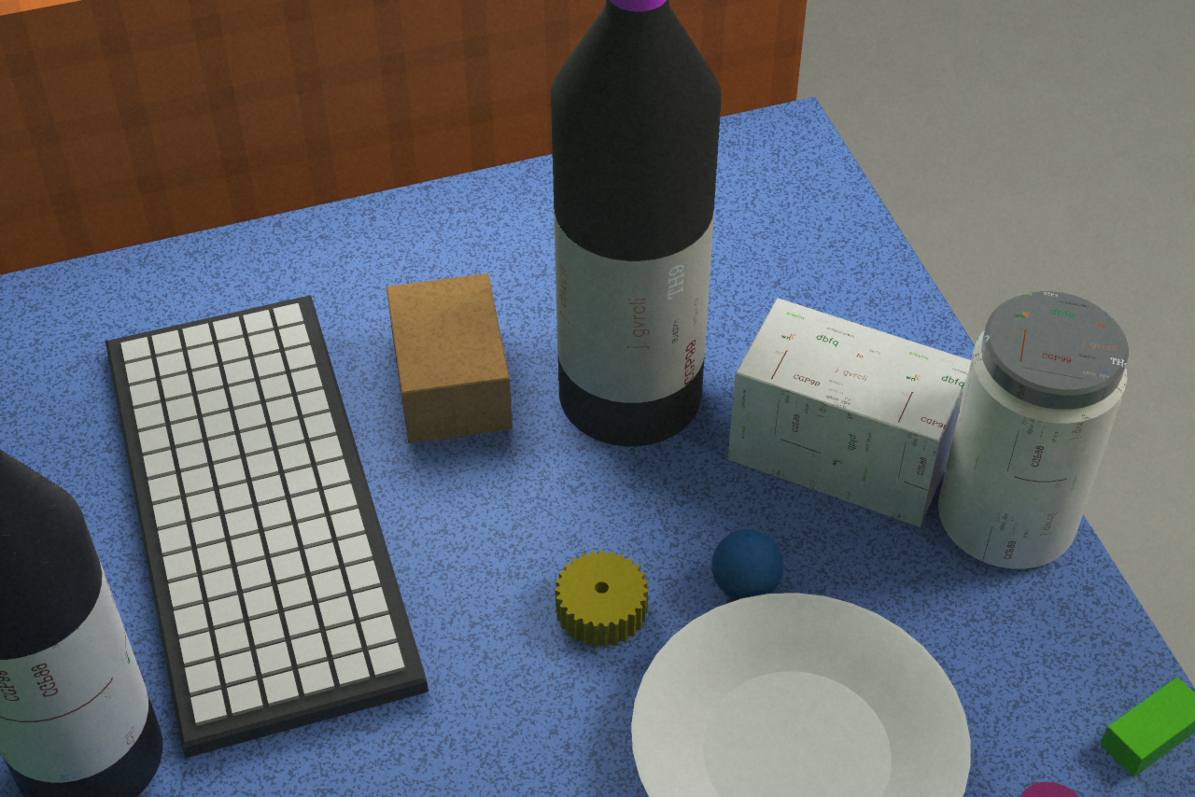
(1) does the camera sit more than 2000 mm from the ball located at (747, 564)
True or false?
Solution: false
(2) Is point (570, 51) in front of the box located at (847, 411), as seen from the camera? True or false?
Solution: false
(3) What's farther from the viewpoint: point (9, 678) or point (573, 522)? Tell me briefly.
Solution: Of point (9, 678) and point (573, 522), the one farther from the camera is point (573, 522).
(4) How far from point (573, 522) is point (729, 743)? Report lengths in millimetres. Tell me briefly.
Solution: The segment joining point (729, 743) and point (573, 522) has a length of 169 mm.
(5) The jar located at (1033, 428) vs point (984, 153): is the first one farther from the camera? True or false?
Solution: false
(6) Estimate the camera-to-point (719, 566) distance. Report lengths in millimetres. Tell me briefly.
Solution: Point (719, 566) appears at a camera distance of 966 mm.
